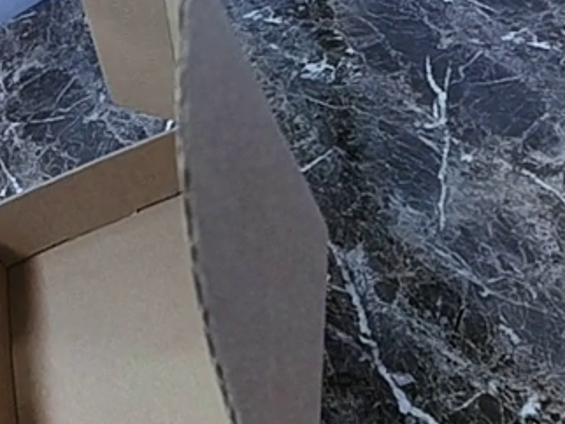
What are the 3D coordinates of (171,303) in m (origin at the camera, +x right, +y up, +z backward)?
(-0.073, -0.061, -0.388)

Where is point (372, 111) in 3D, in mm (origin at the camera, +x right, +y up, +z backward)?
(70, 78, -458)

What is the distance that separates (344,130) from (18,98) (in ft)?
1.15

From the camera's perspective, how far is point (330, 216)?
410mm

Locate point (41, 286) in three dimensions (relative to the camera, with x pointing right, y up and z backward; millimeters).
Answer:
(-178, -58, -421)

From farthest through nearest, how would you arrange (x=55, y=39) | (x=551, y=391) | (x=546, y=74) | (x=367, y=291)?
(x=55, y=39) → (x=546, y=74) → (x=367, y=291) → (x=551, y=391)

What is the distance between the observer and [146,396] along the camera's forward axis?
1.159 feet

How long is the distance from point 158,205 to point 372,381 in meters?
0.20

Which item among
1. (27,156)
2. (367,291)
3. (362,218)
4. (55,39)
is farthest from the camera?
(55,39)

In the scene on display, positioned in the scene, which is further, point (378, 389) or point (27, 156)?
point (27, 156)

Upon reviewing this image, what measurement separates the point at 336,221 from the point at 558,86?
208 mm

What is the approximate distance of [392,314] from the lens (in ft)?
1.17

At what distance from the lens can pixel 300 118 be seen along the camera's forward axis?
18.51 inches

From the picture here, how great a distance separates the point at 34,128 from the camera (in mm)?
543

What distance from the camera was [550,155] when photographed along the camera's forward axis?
39.6 cm

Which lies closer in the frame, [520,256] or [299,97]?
[520,256]

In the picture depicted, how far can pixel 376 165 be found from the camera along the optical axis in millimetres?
427

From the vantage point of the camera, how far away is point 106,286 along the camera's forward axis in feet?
1.34

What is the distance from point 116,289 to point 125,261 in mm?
23

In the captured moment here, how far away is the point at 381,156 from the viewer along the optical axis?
0.43m

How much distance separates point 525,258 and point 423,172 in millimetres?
97

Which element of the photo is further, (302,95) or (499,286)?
(302,95)

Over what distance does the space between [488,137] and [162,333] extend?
26.5 centimetres
